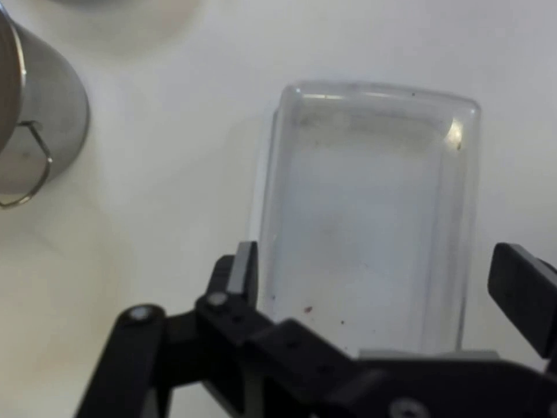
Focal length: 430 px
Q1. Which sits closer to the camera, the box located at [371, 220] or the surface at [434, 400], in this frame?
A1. The surface at [434, 400].

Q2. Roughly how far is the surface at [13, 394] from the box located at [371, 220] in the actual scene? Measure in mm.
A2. 218 millimeters.

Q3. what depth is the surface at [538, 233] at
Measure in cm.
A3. 22.4 centimeters.

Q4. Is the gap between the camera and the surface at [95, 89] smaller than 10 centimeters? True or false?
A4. False.

